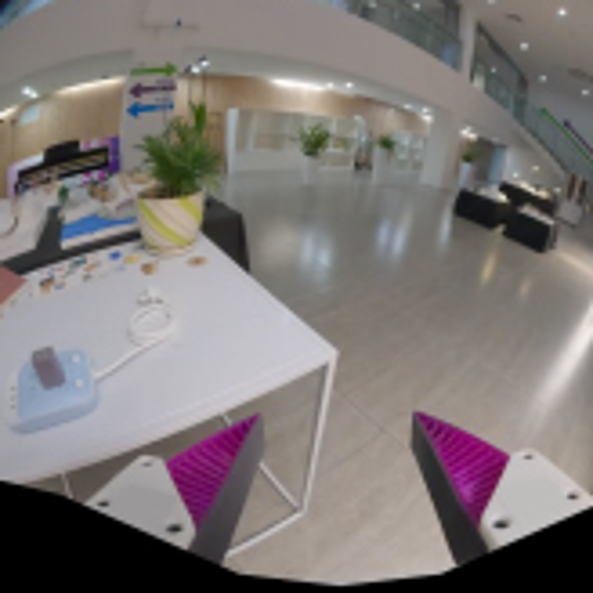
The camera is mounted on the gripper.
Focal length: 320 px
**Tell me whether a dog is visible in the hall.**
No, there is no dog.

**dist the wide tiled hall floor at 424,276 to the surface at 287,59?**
3.45 metres

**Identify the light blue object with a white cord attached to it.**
It is a power strip with a coiled white cable.

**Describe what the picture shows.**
A gripper with two magenta-lined fingers is held near a white table with a few items on it, in a spacious indoor hall with a shiny floor and potted plants.

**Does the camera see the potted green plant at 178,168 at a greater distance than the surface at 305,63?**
nope

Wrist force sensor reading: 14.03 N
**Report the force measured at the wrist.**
14.03 N

